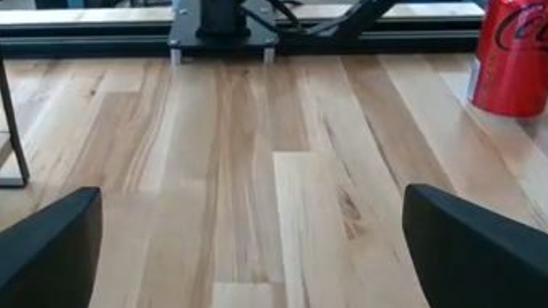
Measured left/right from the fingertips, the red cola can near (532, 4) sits 24.9 centimetres to the right.
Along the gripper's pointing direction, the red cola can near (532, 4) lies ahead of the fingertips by 33.1 centimetres.
